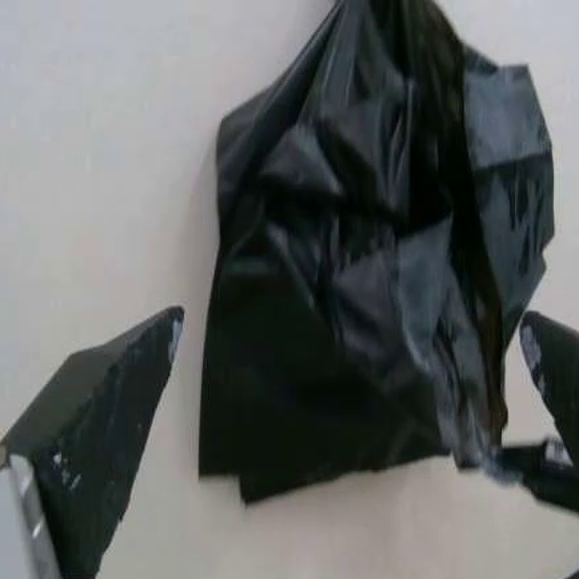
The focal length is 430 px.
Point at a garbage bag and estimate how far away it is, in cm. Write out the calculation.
Position in the image: (387, 220)
Opposite edges: (220, 243), (544, 263)
Apparent span = √((544 - 220)² + (263 - 243)²) = 325 px
Physical span ≈ 27.0 cm
Depth = focal length · physical span / apparent span = 430 · 27.0 / 325 = 35.7 cm
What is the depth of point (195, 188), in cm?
35.5
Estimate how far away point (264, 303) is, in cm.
36.4
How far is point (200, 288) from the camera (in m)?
0.377
